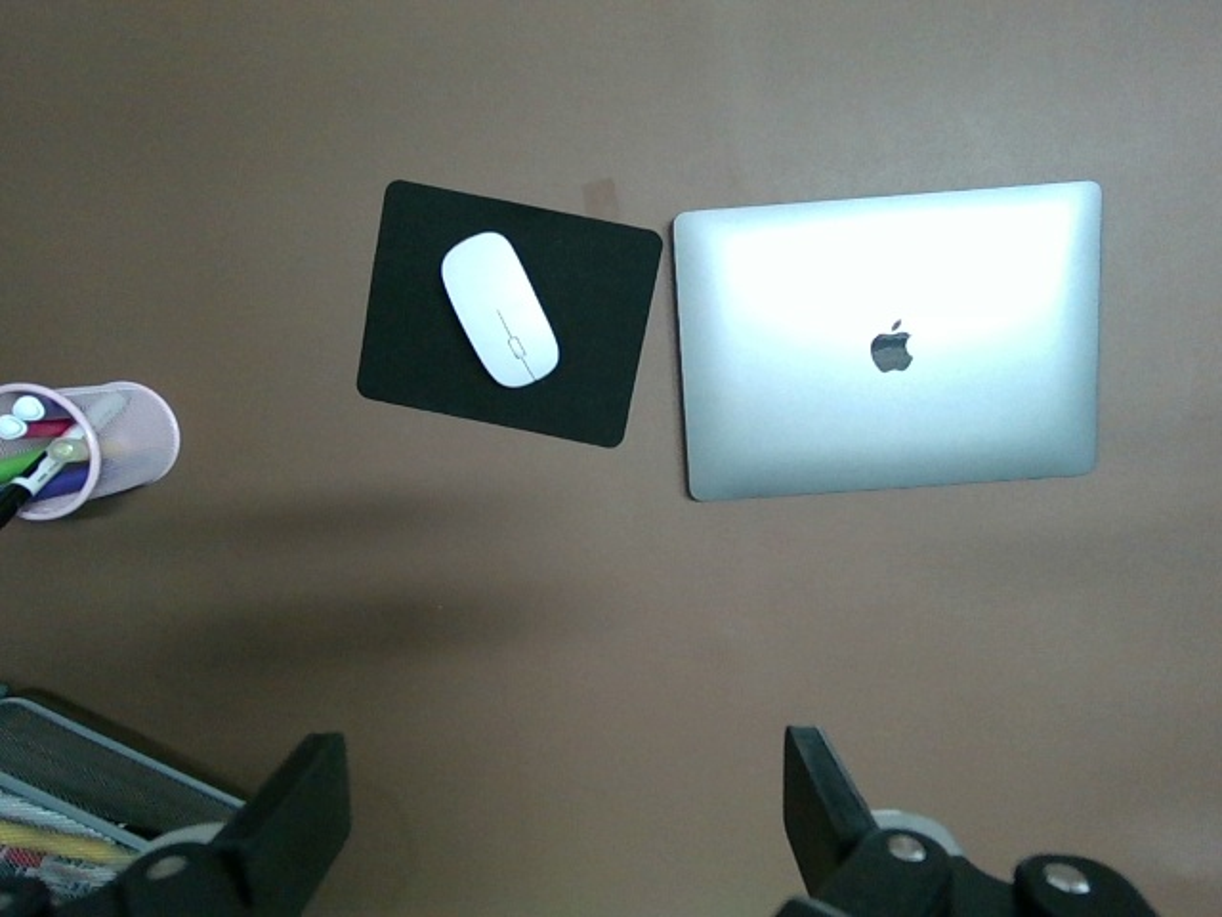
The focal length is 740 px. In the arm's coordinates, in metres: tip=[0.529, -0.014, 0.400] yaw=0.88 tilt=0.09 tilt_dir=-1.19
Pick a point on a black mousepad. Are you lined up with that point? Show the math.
Black mousepad: pixel (592, 268)
Going straight down, the gripper lands at: (627, 458)
Gap right in the image ≈ -0.023 m
Gap up in the image ≈ 0.141 m
Image right, in the arm's axes = (cos(yaw), sin(yaw)) = (cos(0.88), sin(0.88)) = (0.637, 0.771)
Image up, in the arm's axes = (-sin(yaw), cos(yaw)) = (-0.771, 0.637)
Move = gap right × image right + gap up × image up = -0.023 × (0.637, 0.771) + 0.141 × (-0.771, 0.637) = (-0.123, 0.072) m
New position = tip + move = (0.529, -0.014) + (-0.123, 0.072) = (0.406, 0.058) m
Distance to move = √((-0.123)² + 0.072²) = 0.143 m
Lined up (within 0.02 m)? 0.143 ≥ 0.02, so no
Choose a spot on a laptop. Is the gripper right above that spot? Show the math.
Laptop: pixel (875, 342)
Going straight down, the gripper lands at: (627, 458)
Gap right in the image ≈ 0.181 m
Gap up in the image ≈ 0.084 m
Image right, in the arm's axes = (cos(yaw), sin(yaw)) = (cos(0.88), sin(0.88)) = (0.637, 0.771)
Image up, in the arm's axes = (-sin(yaw), cos(yaw)) = (-0.771, 0.637)
Move = gap right × image right + gap up × image up = 0.181 × (0.637, 0.771) + 0.084 × (-0.771, 0.637) = (0.051, 0.193) m
New position = tip + move = (0.529, -0.014) + (0.051, 0.193) = (0.580, 0.179) m
Distance to move = √(0.051² + 0.193²) = 0.200 m
Lined up (within 0.02 m)? 0.200 ≥ 0.02, so no
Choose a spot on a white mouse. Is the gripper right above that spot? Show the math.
White mouse: pixel (493, 300)
Going straight down, the gripper lands at: (627, 458)
Gap right in the image ≈ -0.092 m
Gap up in the image ≈ 0.118 m
Image right, in the arm's axes = (cos(yaw), sin(yaw)) = (cos(0.88), sin(0.88)) = (0.637, 0.771)
Image up, in the arm's axes = (-sin(yaw), cos(yaw)) = (-0.771, 0.637)
Move = gap right × image right + gap up × image up = -0.092 × (0.637, 0.771) + 0.118 × (-0.771, 0.637) = (-0.150, 0.004) m
New position = tip + move = (0.529, -0.014) + (-0.150, 0.004) = (0.379, -0.010) m
Distance to move = √((-0.150)² + 0.004²) = 0.150 m
Lined up (within 0.02 m)? 0.150 ≥ 0.02, so no
